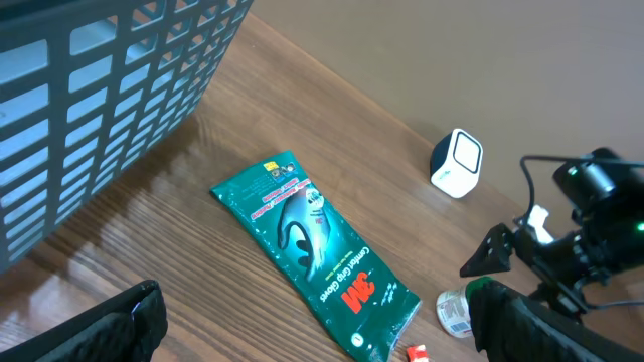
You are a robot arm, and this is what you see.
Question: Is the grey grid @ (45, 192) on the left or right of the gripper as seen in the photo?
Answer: Left.

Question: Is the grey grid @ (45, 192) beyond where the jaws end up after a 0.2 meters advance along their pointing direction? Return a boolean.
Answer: False

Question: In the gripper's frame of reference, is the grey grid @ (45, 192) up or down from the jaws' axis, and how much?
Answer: Down: 0.033 meters.

